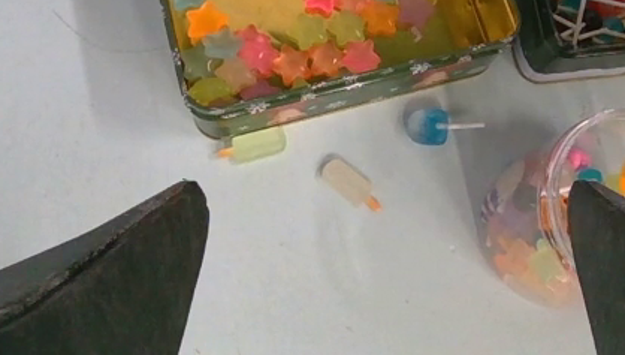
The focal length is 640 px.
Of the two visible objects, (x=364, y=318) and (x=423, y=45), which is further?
(x=423, y=45)

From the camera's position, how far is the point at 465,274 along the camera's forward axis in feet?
1.114

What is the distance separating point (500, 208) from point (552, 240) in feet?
0.104

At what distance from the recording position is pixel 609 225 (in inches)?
4.58

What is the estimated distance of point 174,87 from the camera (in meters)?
0.350

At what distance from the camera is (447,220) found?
0.344 metres

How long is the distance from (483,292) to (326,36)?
162mm

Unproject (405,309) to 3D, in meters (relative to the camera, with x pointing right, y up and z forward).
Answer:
(0.049, -0.067, 0.335)

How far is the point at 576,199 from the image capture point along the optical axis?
13.8 cm

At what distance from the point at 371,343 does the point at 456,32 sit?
0.176 metres

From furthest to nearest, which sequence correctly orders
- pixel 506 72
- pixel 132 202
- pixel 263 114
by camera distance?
pixel 506 72
pixel 132 202
pixel 263 114

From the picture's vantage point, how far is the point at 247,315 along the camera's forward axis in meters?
0.331

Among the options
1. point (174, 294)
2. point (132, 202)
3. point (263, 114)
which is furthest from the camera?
point (132, 202)

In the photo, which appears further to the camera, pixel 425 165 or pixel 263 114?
pixel 425 165

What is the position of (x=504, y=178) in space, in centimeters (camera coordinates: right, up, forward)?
(10.5, -0.1, 34.3)

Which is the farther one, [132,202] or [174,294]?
[132,202]

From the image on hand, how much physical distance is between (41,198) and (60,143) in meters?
0.029

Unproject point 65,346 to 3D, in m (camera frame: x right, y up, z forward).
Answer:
(-0.033, -0.023, 0.094)

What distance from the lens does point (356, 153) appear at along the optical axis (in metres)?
0.348

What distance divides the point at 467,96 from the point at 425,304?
118 millimetres

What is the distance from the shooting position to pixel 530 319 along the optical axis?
33.7 cm

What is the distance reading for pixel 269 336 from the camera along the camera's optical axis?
1.081 ft

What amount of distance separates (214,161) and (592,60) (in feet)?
0.685
